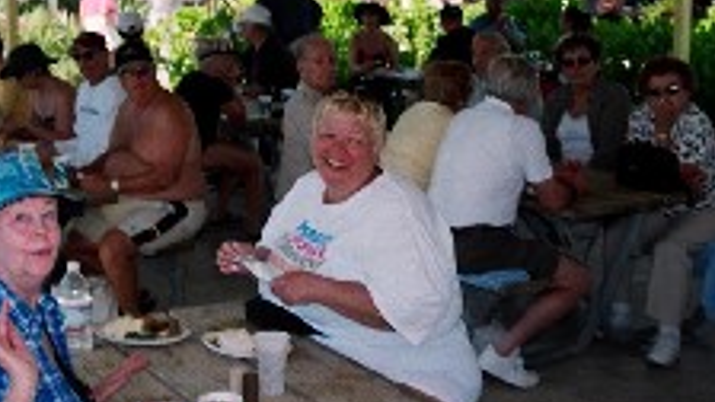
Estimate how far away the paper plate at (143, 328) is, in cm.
351.3
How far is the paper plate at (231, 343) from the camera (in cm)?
338.9
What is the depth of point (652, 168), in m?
5.516
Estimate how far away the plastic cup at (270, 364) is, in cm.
308.0
